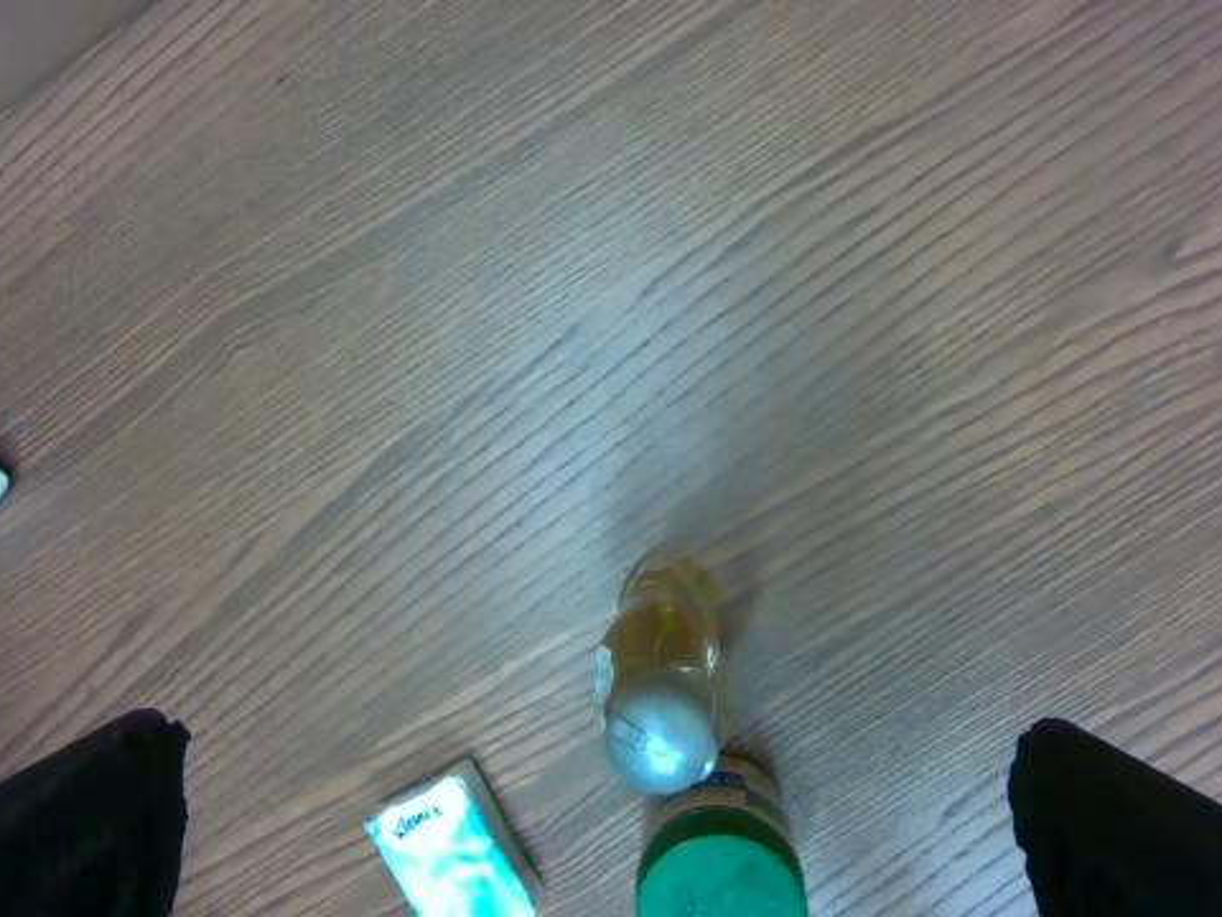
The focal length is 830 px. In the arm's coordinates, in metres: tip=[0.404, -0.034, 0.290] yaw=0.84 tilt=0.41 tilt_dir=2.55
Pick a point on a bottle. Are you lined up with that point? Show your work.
Bottle: pixel (663, 676)
Spot straight below the gripper: (658, 517)
Offset right in the image ≈ 0.004 m
Offset up in the image ≈ -0.030 m
Image right, in the arm's axes = (cos(yaw), sin(yaw)) = (cos(0.84), sin(0.84)) = (0.667, 0.745)
Image up, in the arm's axes = (-sin(yaw), cos(yaw)) = (-0.745, 0.667)
Move = offset right × image right + offset up × image up = 0.004 × (0.667, 0.745) + (-0.030) × (-0.745, 0.667) = (0.025, -0.017) m
Goal = tip + move = (0.404, -0.034) + (0.025, -0.017) = (0.429, -0.051) m
Length of the move = √(0.025² + (-0.017)²) = 0.030 m
Lined up (within 0.02 m)? 0.030 ≥ 0.02, so no
